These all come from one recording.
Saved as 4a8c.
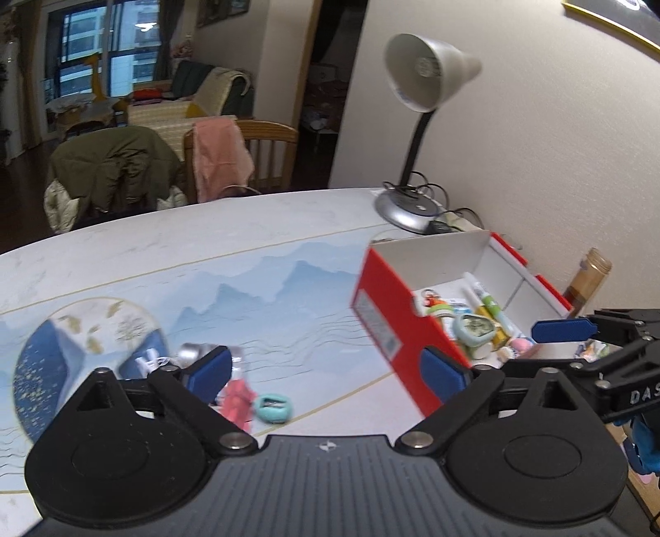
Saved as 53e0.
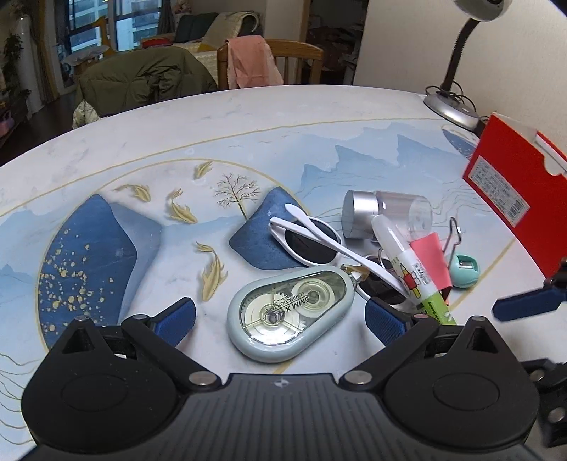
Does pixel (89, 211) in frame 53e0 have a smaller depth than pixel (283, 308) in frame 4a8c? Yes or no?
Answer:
yes
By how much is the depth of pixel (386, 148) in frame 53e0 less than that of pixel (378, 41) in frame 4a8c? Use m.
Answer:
0.535
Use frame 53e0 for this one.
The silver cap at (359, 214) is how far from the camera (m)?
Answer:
0.185
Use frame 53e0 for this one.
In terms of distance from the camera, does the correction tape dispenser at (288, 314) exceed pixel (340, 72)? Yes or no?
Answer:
no
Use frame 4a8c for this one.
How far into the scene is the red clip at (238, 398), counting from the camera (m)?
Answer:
0.288
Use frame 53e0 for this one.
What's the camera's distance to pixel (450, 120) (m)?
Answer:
0.485
